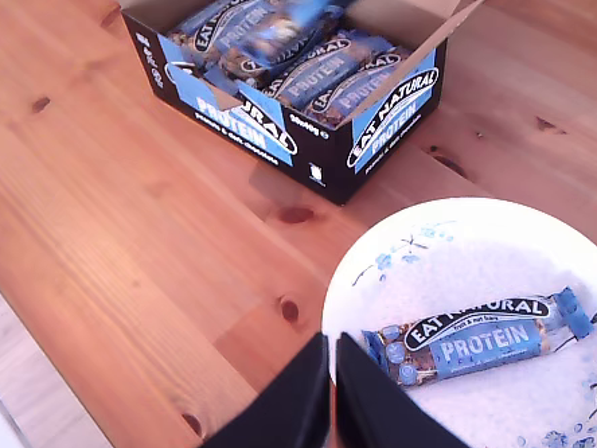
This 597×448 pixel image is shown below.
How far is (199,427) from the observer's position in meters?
0.392

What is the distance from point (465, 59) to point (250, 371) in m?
0.350

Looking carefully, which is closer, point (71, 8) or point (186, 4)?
point (186, 4)

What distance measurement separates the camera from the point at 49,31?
2.169ft

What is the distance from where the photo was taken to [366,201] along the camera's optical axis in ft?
1.578

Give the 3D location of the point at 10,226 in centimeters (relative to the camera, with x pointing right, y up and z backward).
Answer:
(-23.5, -0.2, -50.9)

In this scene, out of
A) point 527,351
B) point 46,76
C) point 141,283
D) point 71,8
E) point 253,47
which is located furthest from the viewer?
point 71,8

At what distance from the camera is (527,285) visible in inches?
16.18

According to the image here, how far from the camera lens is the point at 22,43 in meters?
0.654

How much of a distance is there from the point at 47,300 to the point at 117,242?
0.065 metres

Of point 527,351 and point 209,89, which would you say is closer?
point 527,351

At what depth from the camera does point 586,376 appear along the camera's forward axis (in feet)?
1.211

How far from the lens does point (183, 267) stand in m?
0.465

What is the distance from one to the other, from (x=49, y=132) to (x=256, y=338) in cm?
29.6

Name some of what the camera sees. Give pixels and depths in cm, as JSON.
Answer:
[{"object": "plate", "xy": [381, 253], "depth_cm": 42.3}, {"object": "table", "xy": [113, 222], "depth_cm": 49.8}]

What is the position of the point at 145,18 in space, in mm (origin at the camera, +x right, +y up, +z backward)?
(-132, 179, -536)

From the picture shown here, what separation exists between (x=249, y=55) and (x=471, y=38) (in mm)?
222

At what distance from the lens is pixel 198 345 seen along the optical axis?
1.395 feet
